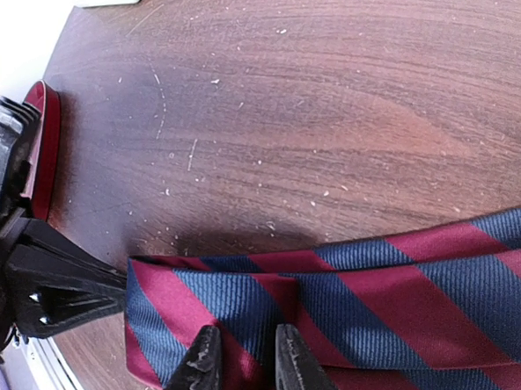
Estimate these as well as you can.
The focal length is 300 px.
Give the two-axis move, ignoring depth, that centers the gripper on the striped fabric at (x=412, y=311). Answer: Right by 0.053 m / up by 0.016 m.
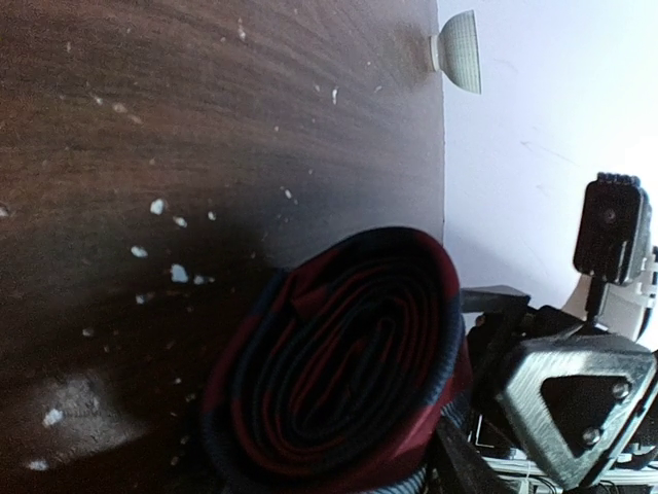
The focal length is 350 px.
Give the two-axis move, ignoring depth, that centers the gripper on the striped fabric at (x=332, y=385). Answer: Left by 0.002 m / up by 0.026 m.
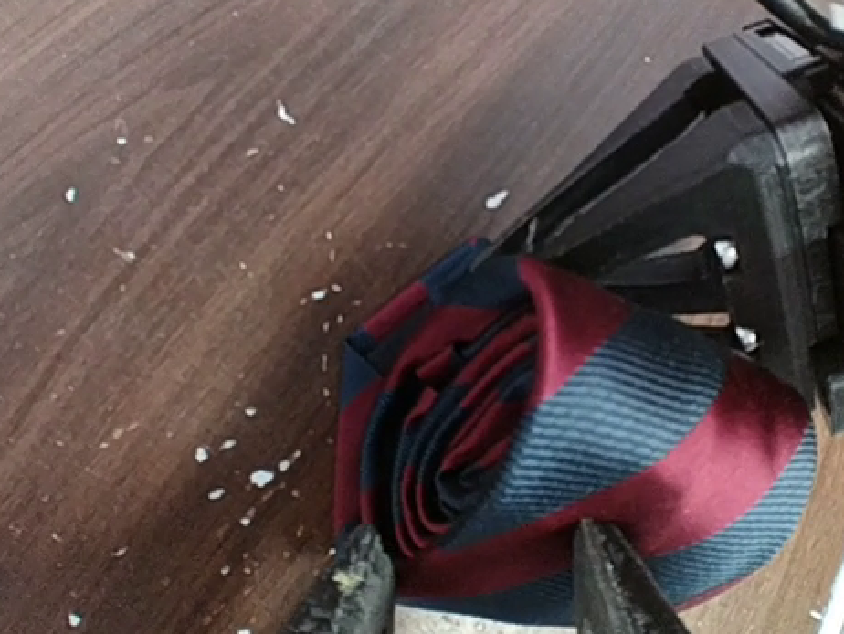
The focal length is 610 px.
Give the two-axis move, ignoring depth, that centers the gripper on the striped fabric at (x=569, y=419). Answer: Right by 0.012 m / up by 0.028 m.
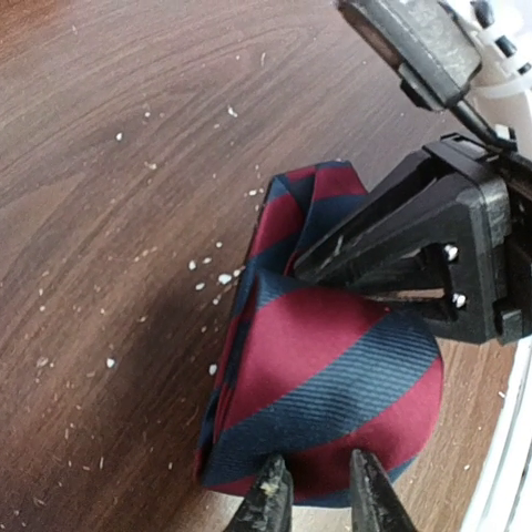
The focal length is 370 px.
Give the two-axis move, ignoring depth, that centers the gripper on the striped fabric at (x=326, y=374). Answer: Right by 0.001 m / up by 0.026 m.
